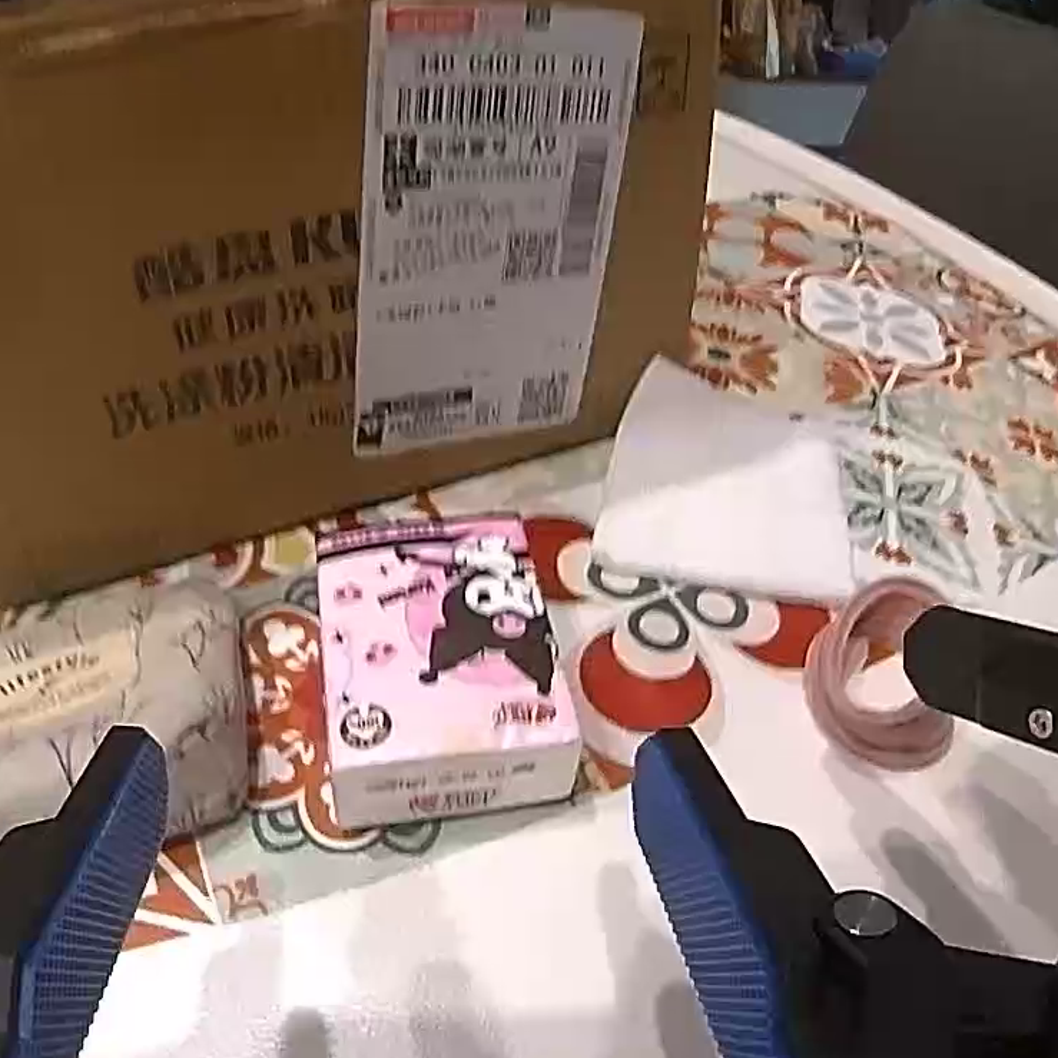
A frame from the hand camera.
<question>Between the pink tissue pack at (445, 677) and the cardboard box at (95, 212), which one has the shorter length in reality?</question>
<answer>pink tissue pack</answer>
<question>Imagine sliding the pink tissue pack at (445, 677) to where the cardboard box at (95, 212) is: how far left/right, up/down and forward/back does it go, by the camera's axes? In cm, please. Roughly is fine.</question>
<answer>left by 8, up by 10, back by 0</answer>
